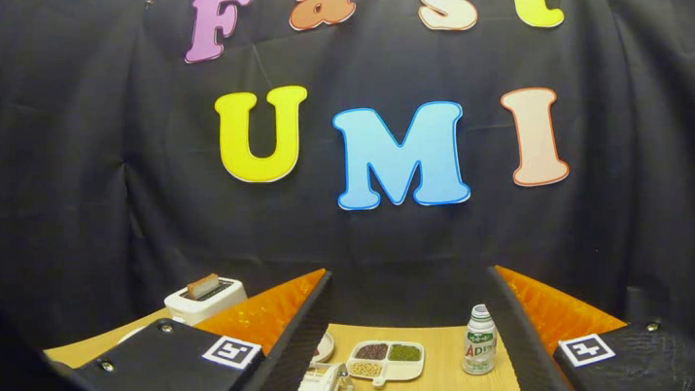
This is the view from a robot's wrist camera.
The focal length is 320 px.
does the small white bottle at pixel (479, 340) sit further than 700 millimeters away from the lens No.
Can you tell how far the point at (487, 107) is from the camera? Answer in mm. 739 millimeters.
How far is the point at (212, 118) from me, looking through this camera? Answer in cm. 91.6 centimeters.
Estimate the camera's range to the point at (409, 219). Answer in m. 0.815 meters.
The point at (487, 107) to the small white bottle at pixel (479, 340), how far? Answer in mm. 640 millimeters.
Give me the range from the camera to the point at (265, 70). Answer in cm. 86.9 centimeters.
